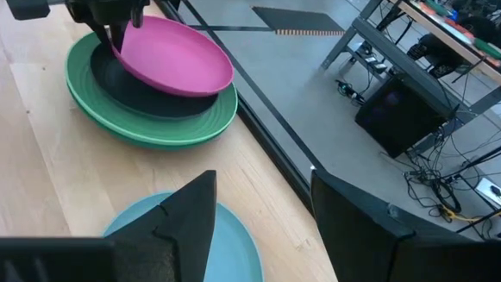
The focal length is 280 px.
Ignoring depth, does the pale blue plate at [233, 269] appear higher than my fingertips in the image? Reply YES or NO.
NO.
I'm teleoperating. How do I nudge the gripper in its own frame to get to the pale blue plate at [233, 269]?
14 mm to the left, 208 mm down and 152 mm forward, relative to the hand.
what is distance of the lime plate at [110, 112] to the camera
It's about 363 mm away.
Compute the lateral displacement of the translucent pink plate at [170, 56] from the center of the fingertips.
Around 123 mm to the left.
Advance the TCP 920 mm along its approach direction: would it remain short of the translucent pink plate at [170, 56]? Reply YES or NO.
NO.
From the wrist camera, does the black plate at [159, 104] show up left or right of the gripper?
Easy: left.
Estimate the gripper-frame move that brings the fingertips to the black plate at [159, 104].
Using the gripper's own axes, the move from the fingertips to the black plate at [159, 104] is 118 mm to the left, 45 mm down and 282 mm forward.
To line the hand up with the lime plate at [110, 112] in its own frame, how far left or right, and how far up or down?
To line the gripper up with the lime plate at [110, 112] in its own frame, it should move 174 mm to the left and 47 mm down.
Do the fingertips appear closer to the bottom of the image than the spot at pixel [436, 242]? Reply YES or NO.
NO.
